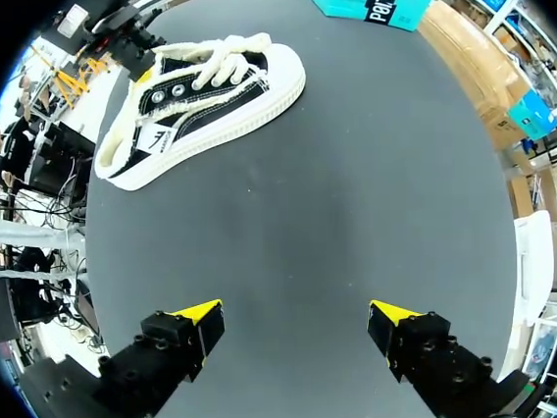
Operator: How far do you reckon the point at (379, 277) is from the point at (182, 333), in m? Leave out the unit.
Robot: 0.188
Operator: What depth does the camera see the point at (123, 210) at, in m? Leave out the unit.
Robot: 0.207
Operator: Tell me the distance from the camera to the point at (379, 277). (in m) Leave out the unit.
Robot: 0.185
Operator: Would you say the point at (361, 385) sits under 0.3 m away from the camera?
Robot: yes
Operator: In this image, is the point at (305, 186) over 0.09 m away from the camera?
Robot: yes
Operator: What's the depth of the point at (264, 269) in this frame, in m? Leave out the unit.
Robot: 0.190
Operator: Measured from the camera, is the point at (182, 333) farther than the point at (159, 240)?
Robot: no
